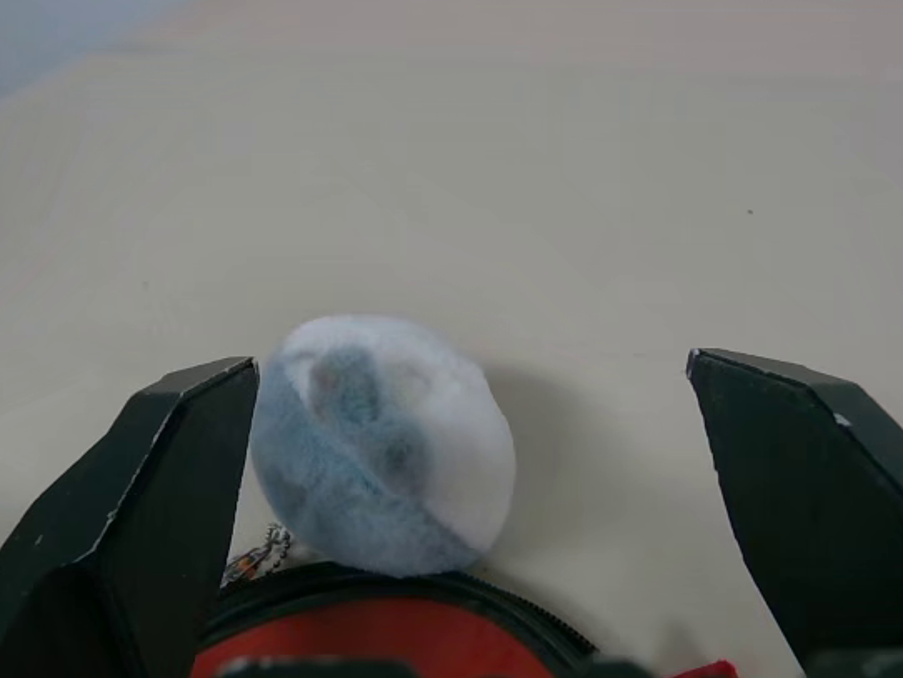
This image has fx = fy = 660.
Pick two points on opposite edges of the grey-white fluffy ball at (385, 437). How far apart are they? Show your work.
Real size ≈ 6.5 cm
Edges: (364, 569), (405, 321)
Apparent size = √((405 − 364)² + (569 − 321)²) = 251 px
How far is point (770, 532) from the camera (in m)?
0.080
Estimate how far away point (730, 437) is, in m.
0.090
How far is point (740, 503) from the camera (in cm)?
8.7
